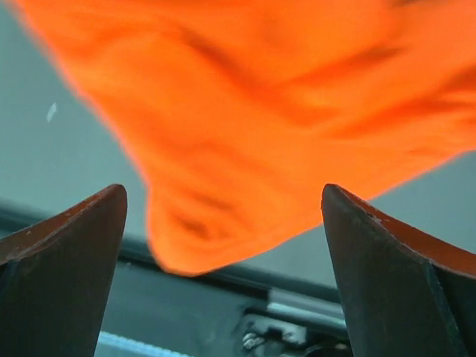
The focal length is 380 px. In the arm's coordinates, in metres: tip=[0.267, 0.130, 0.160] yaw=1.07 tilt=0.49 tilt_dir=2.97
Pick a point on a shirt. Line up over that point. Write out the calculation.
Shirt: at (261, 67)
Spot straight below the gripper: (259, 89)
Error right in the picture ≈ 0.001 m
Error up in the picture ≈ 0.017 m
Picture right, in the arm's axes = (cos(yaw), sin(yaw)) = (cos(1.07), sin(1.07)) = (0.480, 0.877)
Picture up, in the arm's axes = (-sin(yaw), cos(yaw)) = (-0.877, 0.480)
Move = error right · picture right + error up · picture up = 0.001 · (0.480, 0.877) + 0.017 · (-0.877, 0.480) = (-0.014, 0.009) m
Target = tip + move = (0.267, 0.130) + (-0.014, 0.009) = (0.253, 0.139) m
Length of the move = √((-0.014)² + 0.009²) = 0.017 m
Lined up to begin with (within 0.02 m)? 0.017 < 0.02, so yes
